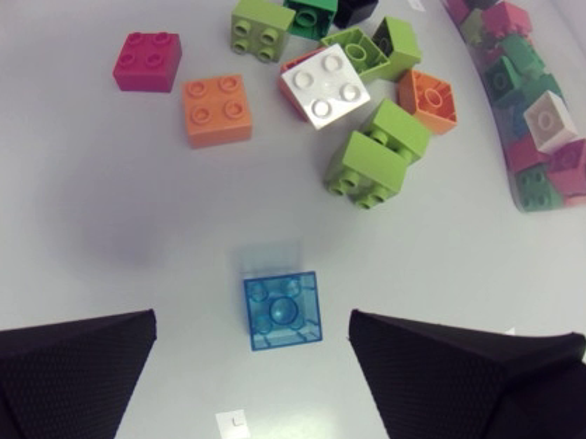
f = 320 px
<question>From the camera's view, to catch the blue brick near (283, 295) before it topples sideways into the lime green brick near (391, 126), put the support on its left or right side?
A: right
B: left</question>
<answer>A: right</answer>
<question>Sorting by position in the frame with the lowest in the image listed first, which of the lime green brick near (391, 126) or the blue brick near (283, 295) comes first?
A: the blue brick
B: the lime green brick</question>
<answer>A: the blue brick</answer>
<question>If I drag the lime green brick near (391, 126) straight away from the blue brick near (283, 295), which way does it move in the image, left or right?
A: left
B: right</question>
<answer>B: right</answer>
